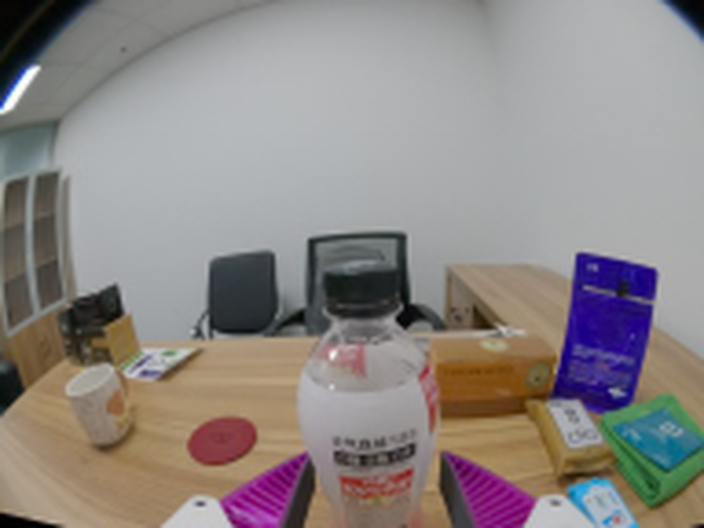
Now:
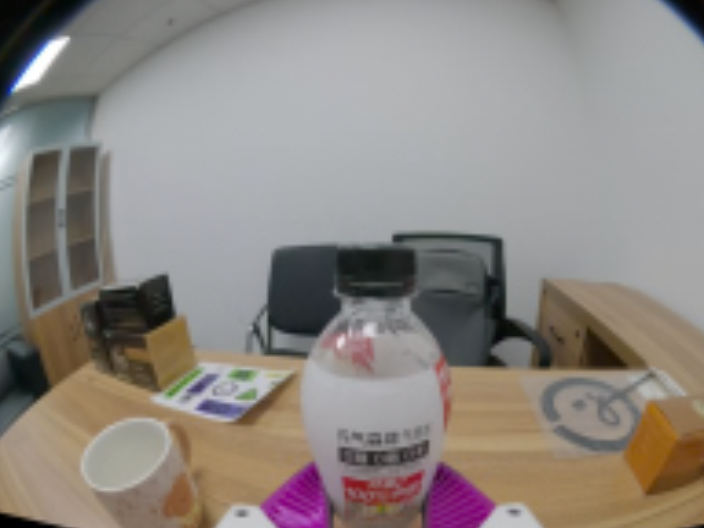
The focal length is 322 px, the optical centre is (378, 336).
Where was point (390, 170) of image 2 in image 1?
[310, 180]
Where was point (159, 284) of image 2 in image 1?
[112, 291]
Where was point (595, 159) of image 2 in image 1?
[508, 151]
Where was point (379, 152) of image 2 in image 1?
[300, 164]
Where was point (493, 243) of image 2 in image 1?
[397, 238]
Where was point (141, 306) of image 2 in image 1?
[100, 308]
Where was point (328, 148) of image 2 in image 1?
[256, 164]
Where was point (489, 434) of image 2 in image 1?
hidden
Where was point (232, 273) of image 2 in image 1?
[178, 283]
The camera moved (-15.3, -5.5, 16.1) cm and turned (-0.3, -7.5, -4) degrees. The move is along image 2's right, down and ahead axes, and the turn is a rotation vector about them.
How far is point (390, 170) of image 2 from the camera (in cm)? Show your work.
Same point in image 1: (310, 180)
Lens distortion: too large to triangulate
Depth ≈ 136.5 cm
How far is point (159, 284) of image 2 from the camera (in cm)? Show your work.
Same point in image 1: (112, 291)
Lens distortion: too large to triangulate
Depth ≈ 39.2 cm
